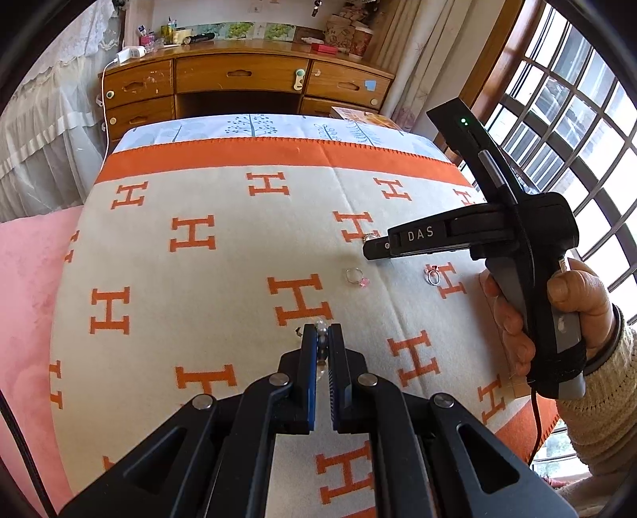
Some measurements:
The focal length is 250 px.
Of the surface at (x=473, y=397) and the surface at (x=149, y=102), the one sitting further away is the surface at (x=149, y=102).
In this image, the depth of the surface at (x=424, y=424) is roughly 6 cm.
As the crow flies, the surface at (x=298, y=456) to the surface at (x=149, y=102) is 109 cm.
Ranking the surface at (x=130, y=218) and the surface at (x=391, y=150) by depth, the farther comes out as the surface at (x=391, y=150).
